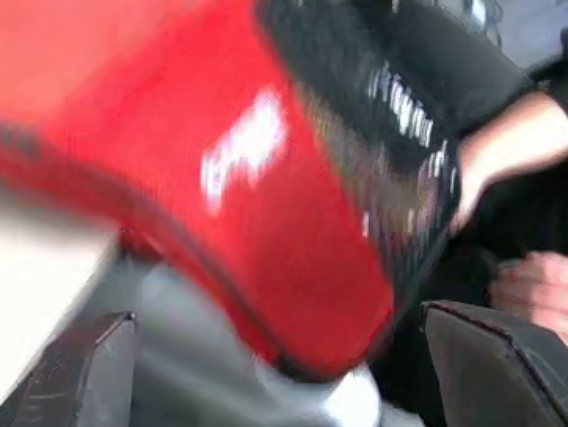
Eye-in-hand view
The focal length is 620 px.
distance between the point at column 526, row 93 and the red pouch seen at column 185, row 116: 71.7 centimeters
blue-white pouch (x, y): not found
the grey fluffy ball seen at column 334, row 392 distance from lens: not in frame
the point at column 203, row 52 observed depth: 18.0 centimeters
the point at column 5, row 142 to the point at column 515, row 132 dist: 70.8 centimeters
